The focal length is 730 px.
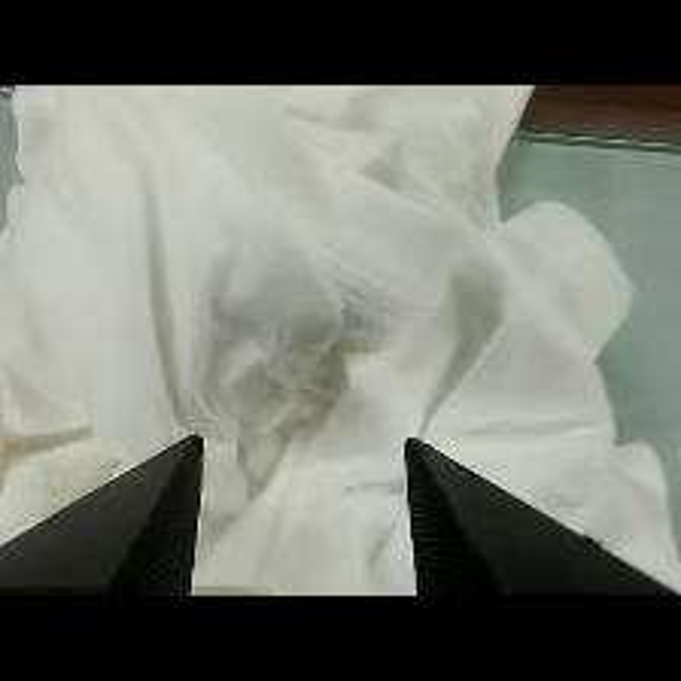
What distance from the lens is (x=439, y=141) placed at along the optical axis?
10.07 inches

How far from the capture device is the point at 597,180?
0.845 ft

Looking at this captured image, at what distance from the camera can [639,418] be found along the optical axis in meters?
0.25

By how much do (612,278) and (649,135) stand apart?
6.1 cm

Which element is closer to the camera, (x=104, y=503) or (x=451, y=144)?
(x=104, y=503)

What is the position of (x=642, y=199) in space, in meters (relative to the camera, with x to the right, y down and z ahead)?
(0.114, -0.054, 0.256)

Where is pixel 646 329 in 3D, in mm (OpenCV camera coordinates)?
(113, -8, 251)

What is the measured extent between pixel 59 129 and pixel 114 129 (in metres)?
0.02

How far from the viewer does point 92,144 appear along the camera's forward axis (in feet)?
0.84

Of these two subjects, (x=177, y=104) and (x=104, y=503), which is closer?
(x=104, y=503)

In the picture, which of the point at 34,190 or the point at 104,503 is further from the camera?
the point at 34,190

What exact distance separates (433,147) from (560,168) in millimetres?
46

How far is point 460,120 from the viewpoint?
25.6 centimetres

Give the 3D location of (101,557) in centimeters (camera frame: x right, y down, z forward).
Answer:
(-2.2, 2.1, 7.3)

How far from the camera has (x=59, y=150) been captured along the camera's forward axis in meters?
0.26

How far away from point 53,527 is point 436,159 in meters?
0.21

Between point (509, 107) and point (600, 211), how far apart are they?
4.8 centimetres

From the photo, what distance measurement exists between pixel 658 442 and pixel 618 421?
0.048 ft

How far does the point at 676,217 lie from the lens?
25.5 cm

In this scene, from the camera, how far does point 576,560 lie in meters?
0.08

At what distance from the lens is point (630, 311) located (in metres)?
0.25
